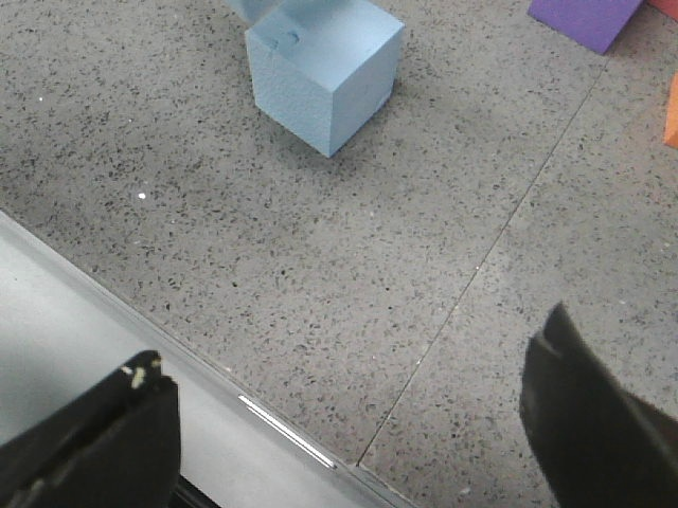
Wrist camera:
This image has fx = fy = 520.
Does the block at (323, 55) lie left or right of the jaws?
left
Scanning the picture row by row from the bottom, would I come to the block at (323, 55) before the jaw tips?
no
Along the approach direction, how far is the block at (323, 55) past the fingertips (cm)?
18.1
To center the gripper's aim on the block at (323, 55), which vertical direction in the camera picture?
up
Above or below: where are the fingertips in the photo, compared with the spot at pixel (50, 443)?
above
